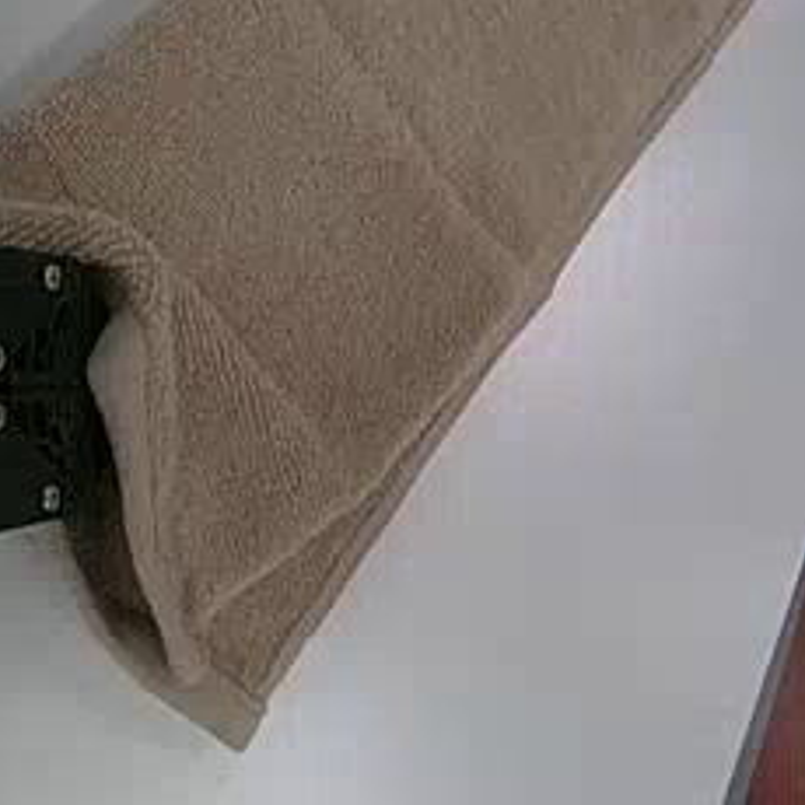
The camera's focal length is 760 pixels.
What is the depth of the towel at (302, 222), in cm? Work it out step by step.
True size ≈ 17.1 cm
Edges: (78, 70), (498, 355)
Size in the image = sqrt((498 - 78)^2 + (355 - 70)^2) = 508 px
Distance = focal length * true size / size in the image = 760 * 17.1 / 508 = 25.6 cm
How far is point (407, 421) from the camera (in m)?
0.268
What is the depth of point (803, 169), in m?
0.446
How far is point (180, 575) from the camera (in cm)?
21.5
